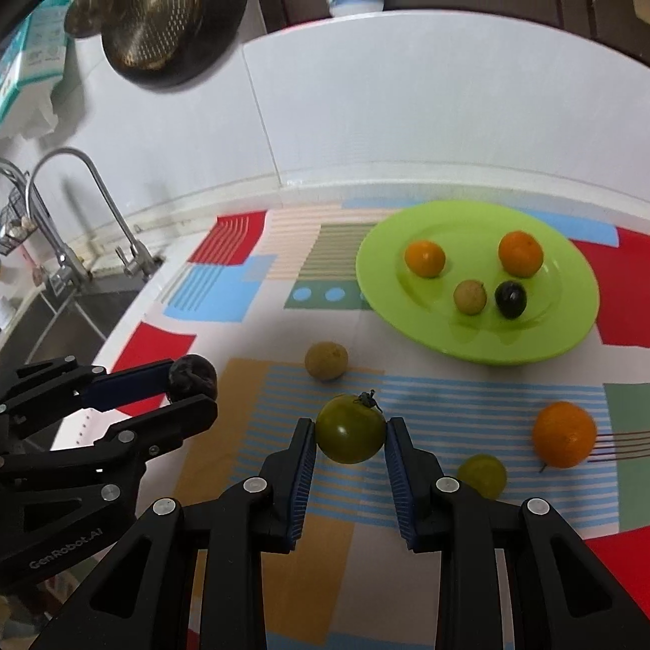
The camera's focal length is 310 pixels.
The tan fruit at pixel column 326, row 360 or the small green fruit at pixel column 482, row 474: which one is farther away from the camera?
It would be the tan fruit.

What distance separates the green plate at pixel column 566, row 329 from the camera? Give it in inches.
Somewhere near 7.3 inches.

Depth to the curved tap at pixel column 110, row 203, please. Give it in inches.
It's roughly 11.6 inches from the lens.

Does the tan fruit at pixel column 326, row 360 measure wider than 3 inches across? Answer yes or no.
no

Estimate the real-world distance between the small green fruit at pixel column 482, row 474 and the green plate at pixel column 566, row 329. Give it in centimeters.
It comes to 13.0 centimeters.

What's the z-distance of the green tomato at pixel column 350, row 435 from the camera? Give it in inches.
The camera is 4.3 inches from the green tomato at pixel column 350, row 435.

